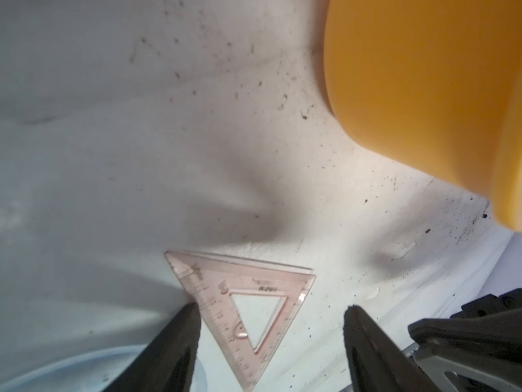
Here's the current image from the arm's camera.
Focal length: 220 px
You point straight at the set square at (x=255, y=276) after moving 10 millimeters left and 4 millimeters up.
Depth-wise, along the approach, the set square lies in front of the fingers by 17 millimeters.
